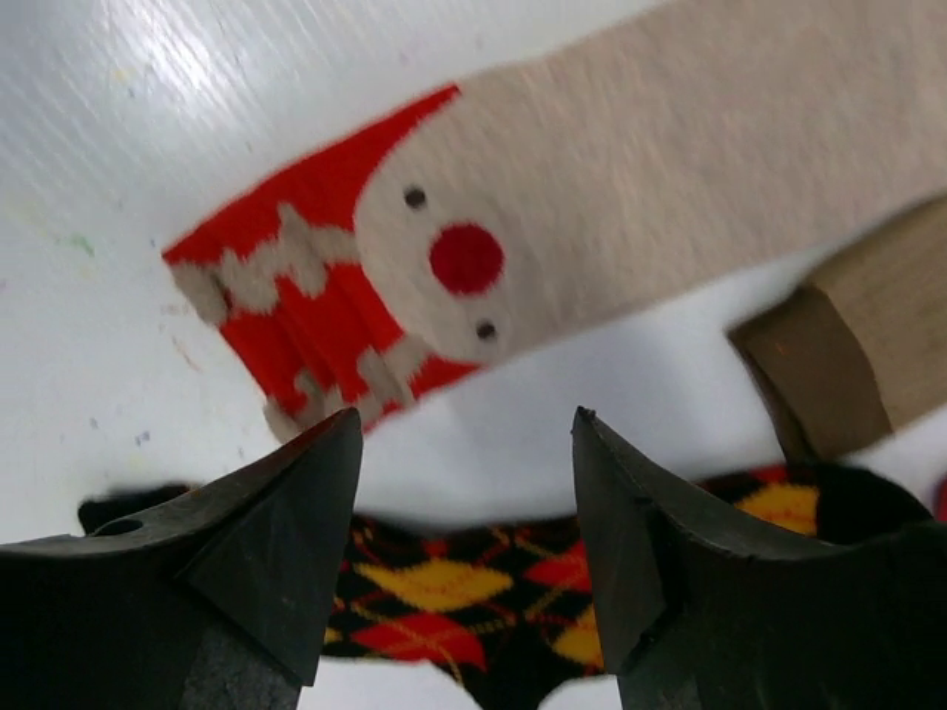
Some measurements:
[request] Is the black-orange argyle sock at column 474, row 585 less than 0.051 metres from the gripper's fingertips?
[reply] No.
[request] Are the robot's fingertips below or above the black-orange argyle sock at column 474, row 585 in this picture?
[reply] Above.
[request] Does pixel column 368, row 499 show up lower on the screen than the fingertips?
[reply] Yes.
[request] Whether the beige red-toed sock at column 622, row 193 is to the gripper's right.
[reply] Yes.
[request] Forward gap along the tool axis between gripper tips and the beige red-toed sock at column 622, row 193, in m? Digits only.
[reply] 0.058
